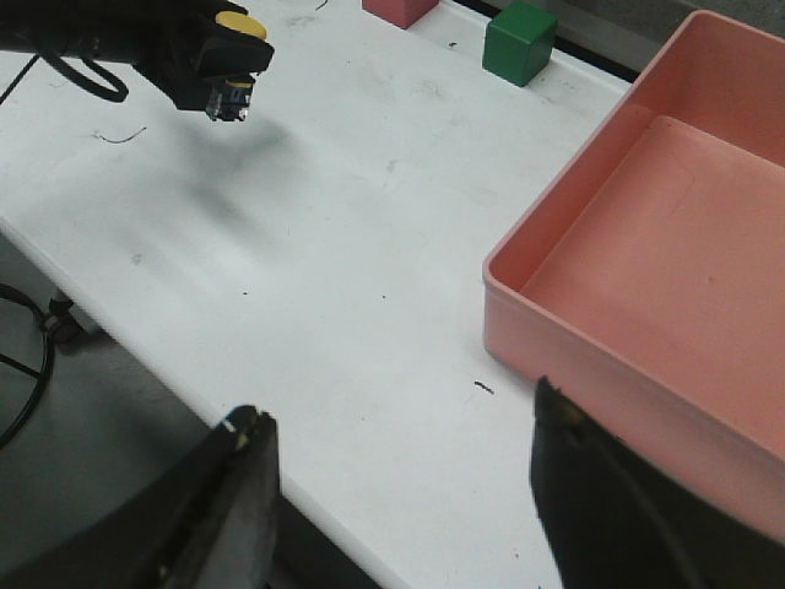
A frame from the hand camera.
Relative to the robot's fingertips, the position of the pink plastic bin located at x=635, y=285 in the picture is higher.
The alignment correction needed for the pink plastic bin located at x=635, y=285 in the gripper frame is 180 mm to the right and 93 mm down.
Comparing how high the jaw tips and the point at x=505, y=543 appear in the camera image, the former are higher.
